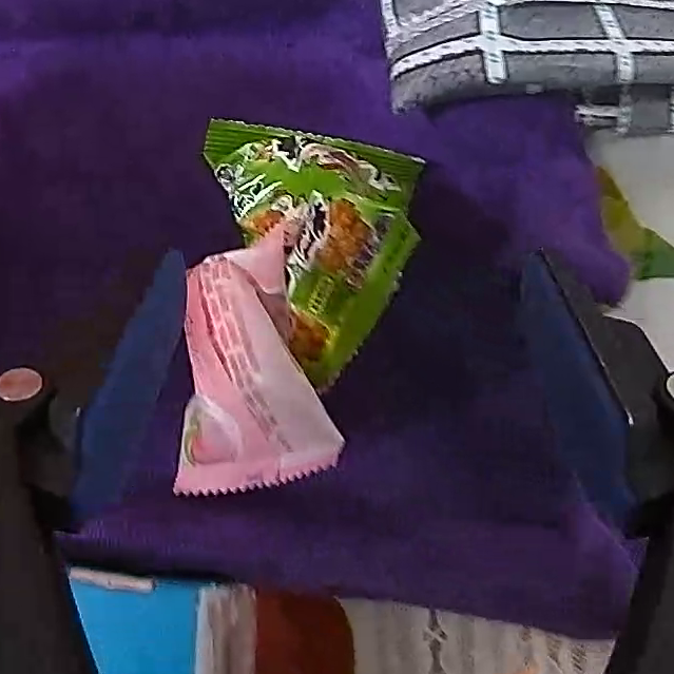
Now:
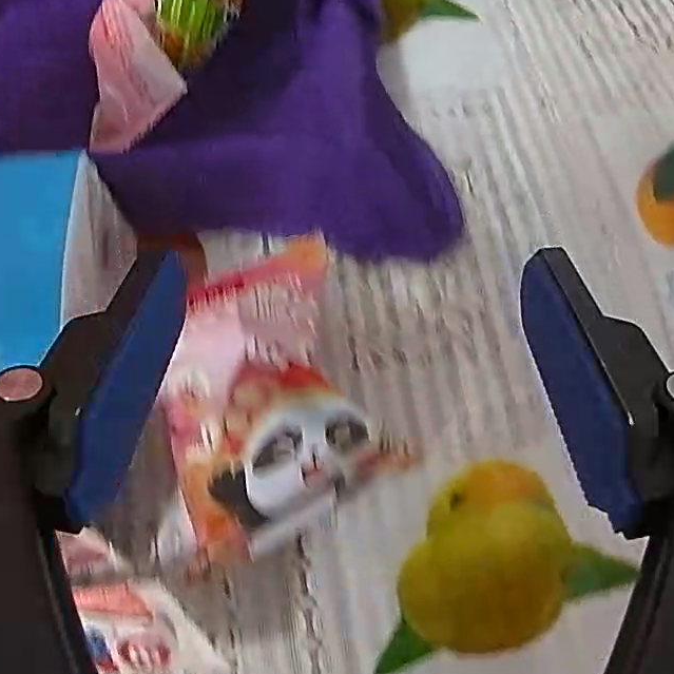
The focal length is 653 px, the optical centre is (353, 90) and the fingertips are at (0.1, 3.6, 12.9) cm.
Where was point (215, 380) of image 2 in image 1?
out of view
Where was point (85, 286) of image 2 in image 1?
out of view
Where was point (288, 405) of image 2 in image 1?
out of view
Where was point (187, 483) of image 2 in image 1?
out of view
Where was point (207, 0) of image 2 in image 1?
[370, 290]
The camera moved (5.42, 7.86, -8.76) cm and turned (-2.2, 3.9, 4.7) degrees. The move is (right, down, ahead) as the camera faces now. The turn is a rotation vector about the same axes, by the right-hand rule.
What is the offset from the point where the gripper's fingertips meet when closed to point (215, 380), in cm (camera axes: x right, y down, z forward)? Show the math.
In image 1: out of view, so can't triangulate
Depth ≈ 14.9 cm
Right of the camera ≈ -3.4 cm
Down from the camera ≈ 7.2 cm
From the fingertips = (right, down, depth) − fingertips = (-3.4, 7.2, 14.9) − (0.1, 3.6, 12.9) = (-3.5, 3.6, 2.0) cm
Between the fingers? no
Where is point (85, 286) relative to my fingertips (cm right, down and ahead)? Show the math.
In image 1: out of view, so can't triangulate
Depth ≈ 17.0 cm
Right of the camera ≈ -7.7 cm
Down from the camera ≈ 5.6 cm
From the fingertips = (right, down, depth) − fingertips = (-7.7, 5.6, 17.0) − (0.1, 3.6, 12.9) = (-7.8, 2.0, 4.1) cm
Between the fingers? no
